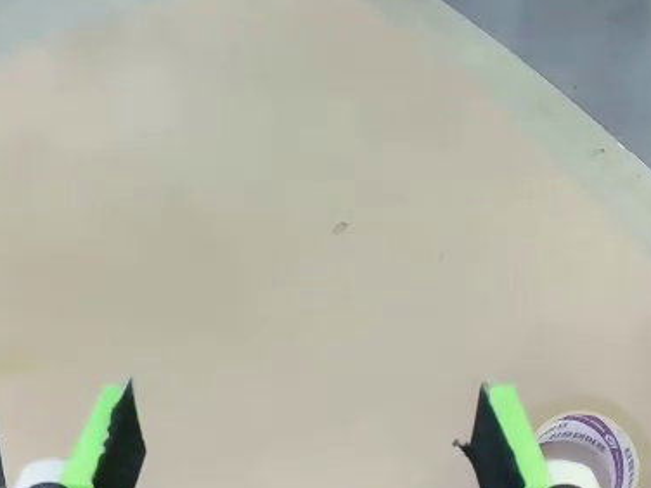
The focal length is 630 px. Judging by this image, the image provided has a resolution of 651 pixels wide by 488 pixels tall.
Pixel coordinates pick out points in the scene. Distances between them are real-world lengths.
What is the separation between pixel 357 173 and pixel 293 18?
33.7 centimetres

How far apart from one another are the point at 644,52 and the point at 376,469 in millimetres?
2406

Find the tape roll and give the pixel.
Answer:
[592,454]

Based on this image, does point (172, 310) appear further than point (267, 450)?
Yes

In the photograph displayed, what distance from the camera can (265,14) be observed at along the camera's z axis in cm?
85.2

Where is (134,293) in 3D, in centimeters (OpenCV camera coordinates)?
(-17.4, 4.6, 54.4)

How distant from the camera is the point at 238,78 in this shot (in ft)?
2.452

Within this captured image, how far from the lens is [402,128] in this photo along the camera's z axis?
0.663m

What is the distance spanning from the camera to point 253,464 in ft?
1.429

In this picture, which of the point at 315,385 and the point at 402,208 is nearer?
the point at 315,385

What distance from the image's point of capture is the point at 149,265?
56.3 cm

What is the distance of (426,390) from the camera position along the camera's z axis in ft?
1.535

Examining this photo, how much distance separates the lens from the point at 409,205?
1.935ft

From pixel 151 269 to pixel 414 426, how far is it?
0.920ft

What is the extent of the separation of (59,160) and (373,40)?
425 mm

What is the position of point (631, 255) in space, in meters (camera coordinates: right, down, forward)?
(0.286, 0.012, 0.531)

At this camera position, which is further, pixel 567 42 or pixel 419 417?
pixel 567 42

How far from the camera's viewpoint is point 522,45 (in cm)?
228.2
